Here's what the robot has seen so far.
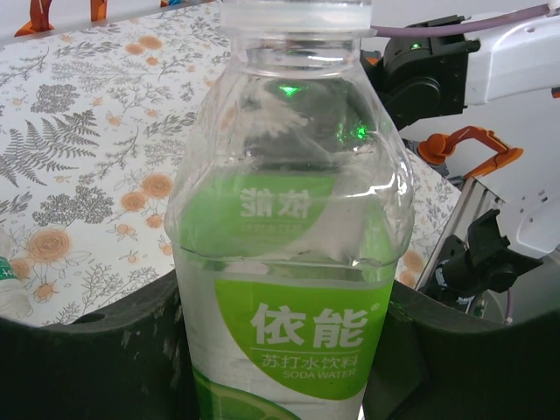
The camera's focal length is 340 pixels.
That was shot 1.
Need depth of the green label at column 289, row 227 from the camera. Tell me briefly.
Around 7.5 cm.
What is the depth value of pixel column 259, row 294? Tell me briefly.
Roughly 7.9 cm from the viewpoint.
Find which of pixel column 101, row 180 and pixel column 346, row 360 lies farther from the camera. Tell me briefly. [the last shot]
Probably pixel column 101, row 180.
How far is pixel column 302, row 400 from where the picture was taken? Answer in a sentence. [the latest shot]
It's roughly 9.1 cm from the lens.
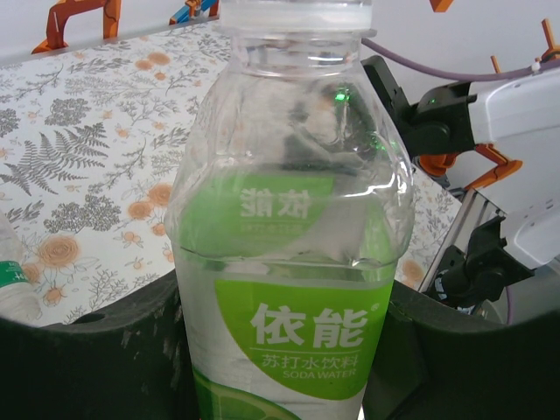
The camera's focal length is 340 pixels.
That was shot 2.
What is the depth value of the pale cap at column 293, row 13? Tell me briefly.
Estimated at 7.3 cm.
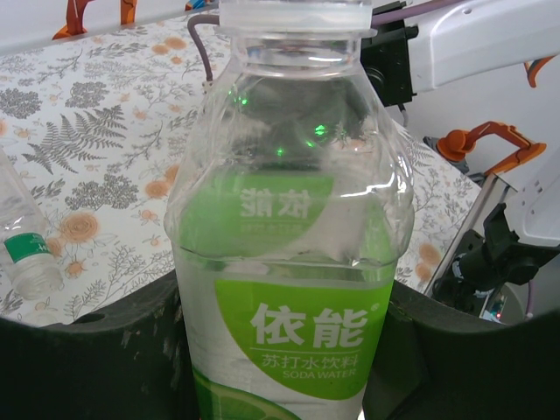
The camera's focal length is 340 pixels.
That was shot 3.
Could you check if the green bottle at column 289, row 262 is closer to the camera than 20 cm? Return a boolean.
true
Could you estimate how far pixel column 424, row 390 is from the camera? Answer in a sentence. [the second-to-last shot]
Its depth is about 6.8 cm.
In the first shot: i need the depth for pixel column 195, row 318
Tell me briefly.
Somewhere near 8.6 cm.
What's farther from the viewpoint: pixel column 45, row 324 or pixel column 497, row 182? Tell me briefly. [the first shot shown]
Probably pixel column 497, row 182.
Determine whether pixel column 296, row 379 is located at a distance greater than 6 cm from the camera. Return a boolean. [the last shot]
true
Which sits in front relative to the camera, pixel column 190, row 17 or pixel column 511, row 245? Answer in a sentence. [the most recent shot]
Pixel column 511, row 245 is closer to the camera.
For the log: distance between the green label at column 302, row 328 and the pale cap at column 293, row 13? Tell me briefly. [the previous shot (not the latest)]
~7.0 cm
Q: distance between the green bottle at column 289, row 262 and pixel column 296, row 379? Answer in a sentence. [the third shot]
They're about 3.3 cm apart.
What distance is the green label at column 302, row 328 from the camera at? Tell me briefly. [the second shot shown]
8.0 cm from the camera.
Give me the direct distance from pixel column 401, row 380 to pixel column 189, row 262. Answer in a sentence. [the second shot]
It's about 5.5 cm.
